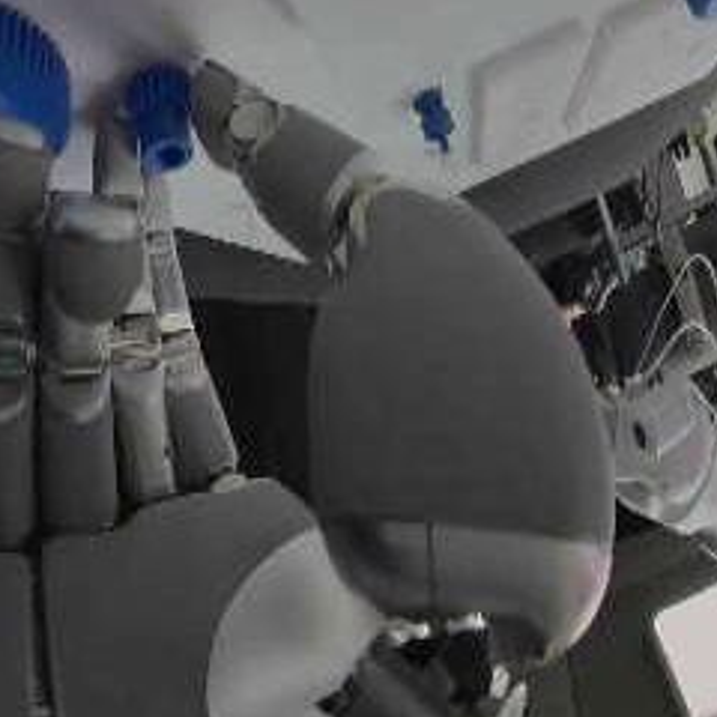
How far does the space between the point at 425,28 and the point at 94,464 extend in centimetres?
13.8

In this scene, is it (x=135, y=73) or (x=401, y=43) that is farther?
(x=401, y=43)

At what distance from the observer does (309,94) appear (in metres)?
0.13

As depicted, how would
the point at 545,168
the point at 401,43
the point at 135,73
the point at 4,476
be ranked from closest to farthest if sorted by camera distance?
the point at 4,476, the point at 135,73, the point at 401,43, the point at 545,168

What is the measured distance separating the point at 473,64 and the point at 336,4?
0.08 meters

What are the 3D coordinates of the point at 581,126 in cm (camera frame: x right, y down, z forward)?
(17.3, -12.5, 26.4)

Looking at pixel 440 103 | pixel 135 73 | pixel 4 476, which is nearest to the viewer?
pixel 4 476

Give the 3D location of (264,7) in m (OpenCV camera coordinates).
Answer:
(-0.021, -0.073, 0.086)

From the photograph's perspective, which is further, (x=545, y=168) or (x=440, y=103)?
(x=545, y=168)

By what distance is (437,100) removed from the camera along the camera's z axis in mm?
155

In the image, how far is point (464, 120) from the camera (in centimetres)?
19.4

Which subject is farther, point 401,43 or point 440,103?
point 440,103

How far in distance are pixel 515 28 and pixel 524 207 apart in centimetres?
43.5

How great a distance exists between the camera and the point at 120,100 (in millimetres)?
95

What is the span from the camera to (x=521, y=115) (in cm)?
19.1

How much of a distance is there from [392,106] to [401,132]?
2.8 centimetres

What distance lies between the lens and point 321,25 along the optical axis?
0.324 ft

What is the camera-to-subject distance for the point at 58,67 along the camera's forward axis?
0.07m

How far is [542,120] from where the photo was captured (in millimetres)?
216

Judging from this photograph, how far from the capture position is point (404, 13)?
0.11 metres

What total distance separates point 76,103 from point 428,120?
134mm

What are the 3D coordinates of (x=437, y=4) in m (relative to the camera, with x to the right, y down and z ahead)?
(0.030, -0.085, 0.106)
